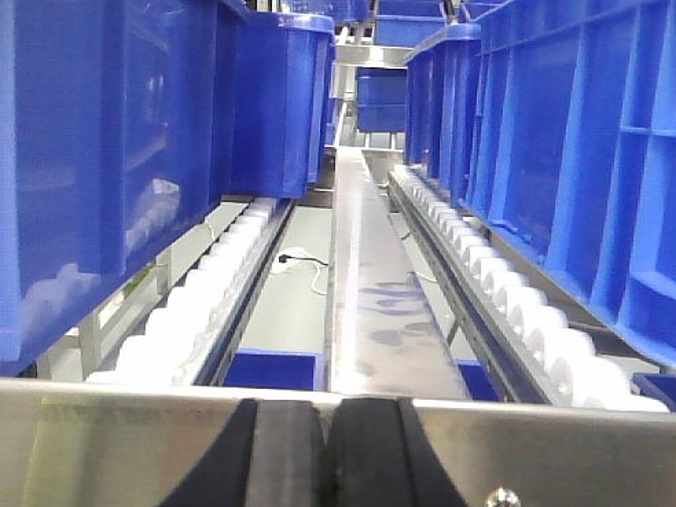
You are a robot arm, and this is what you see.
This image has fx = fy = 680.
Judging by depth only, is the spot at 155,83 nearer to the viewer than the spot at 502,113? yes
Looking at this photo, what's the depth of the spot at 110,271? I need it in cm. 29.8
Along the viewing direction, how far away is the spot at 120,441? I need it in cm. 16.0
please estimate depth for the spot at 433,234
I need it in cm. 61.6
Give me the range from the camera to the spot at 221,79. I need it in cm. 53.1
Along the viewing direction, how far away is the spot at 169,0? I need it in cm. 35.3
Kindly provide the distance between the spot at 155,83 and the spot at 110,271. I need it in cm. 10.5
